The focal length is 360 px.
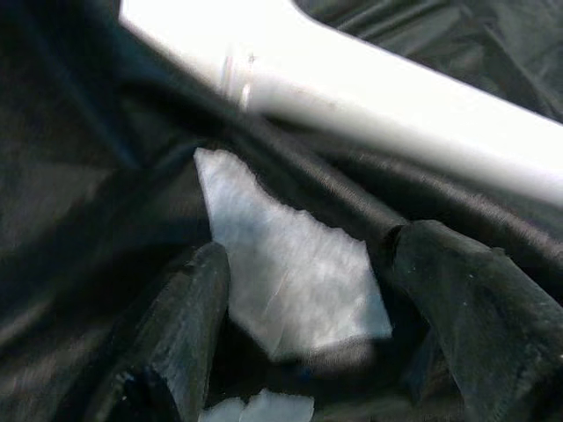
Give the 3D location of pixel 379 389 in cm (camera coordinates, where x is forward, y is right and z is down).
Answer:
(10.2, 2.7, 5.1)

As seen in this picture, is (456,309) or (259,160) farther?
(259,160)

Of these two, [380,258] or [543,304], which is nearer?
[543,304]

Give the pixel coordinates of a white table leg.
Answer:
[388,96]

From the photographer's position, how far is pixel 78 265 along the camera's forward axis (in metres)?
0.10

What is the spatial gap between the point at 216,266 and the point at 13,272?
5.3 centimetres

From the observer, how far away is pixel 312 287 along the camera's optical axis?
10.9 cm

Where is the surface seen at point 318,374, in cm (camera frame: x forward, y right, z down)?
(10.5, 1.0, 4.8)

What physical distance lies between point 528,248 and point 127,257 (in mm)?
112

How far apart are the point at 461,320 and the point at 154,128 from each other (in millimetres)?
97

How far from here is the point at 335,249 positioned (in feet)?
0.36

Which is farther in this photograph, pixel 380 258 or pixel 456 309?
pixel 380 258

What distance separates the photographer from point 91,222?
10.1 centimetres

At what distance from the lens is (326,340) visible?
0.10 meters

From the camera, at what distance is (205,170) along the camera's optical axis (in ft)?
0.37

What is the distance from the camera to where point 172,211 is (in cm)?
10.7

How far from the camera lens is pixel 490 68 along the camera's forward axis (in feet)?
0.82

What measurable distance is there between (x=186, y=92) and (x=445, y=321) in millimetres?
91
